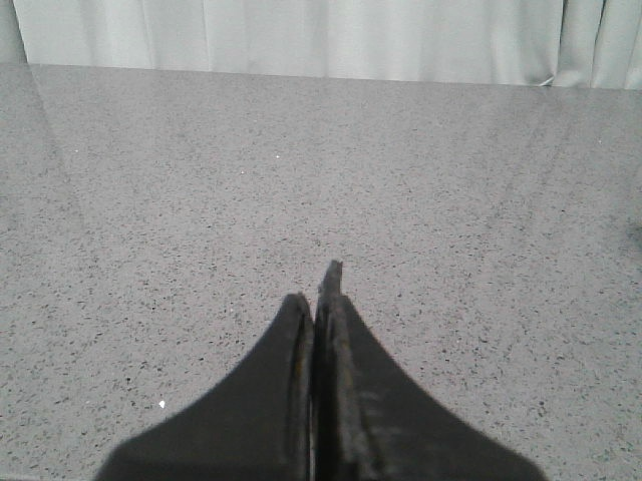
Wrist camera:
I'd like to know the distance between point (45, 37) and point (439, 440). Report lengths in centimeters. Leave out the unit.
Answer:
88.5
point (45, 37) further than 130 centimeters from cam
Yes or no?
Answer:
no
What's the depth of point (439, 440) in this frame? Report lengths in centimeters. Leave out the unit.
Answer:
6.5
